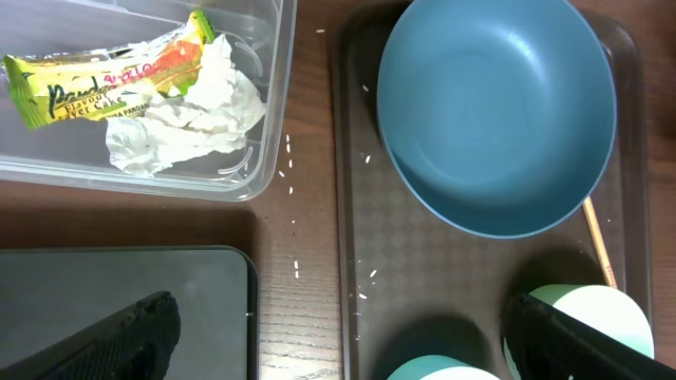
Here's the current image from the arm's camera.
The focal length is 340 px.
Query: how far till the fingertips are even with the black tray at [449, 272]
Result: 16 centimetres
Query: how far till the fingertips are even with the white tissue at [188, 127]
Result: 15 centimetres
Query: pointing line of jaws within 4 centimetres of the white tissue at [188, 127]
Result: no
Query: What lateral offset do the fingertips have to make up to be aligned with the black tray at [449, 272]?
Result: right by 9 centimetres
